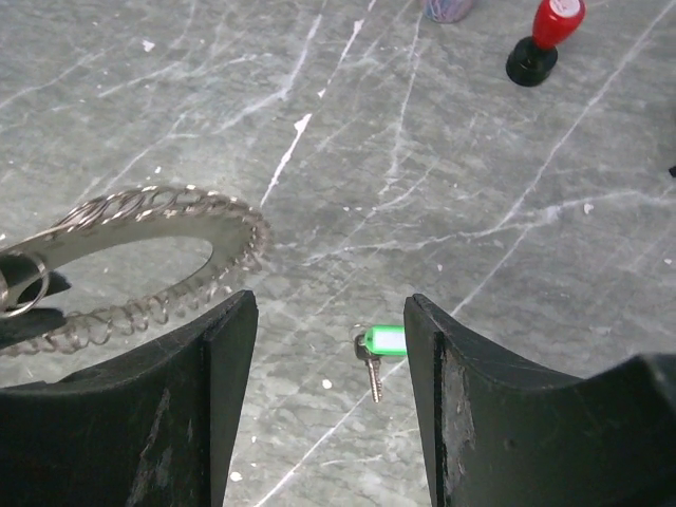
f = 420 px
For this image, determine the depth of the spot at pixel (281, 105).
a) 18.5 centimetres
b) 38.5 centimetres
b
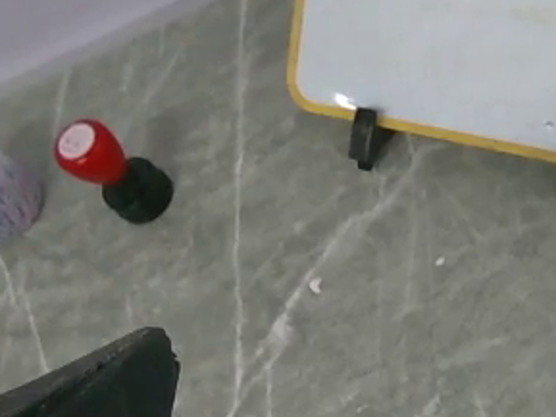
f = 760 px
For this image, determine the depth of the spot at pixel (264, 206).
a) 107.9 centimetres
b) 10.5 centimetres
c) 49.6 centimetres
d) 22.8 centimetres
c
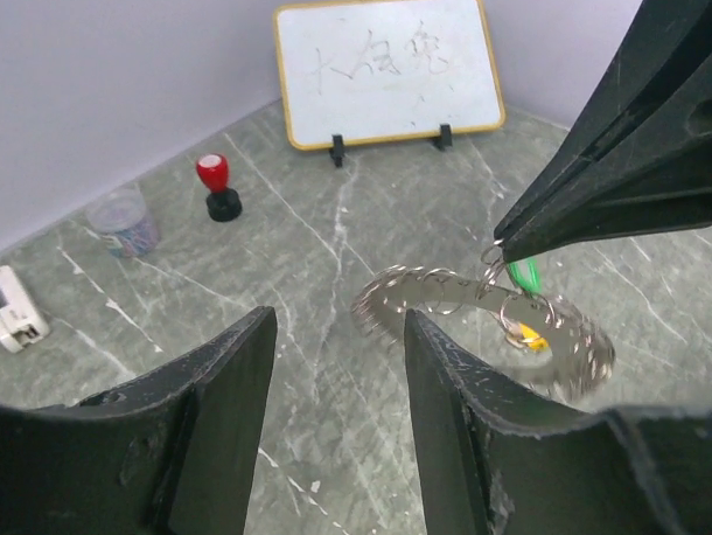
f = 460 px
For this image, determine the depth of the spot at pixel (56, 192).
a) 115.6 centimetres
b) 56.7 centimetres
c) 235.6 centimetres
b
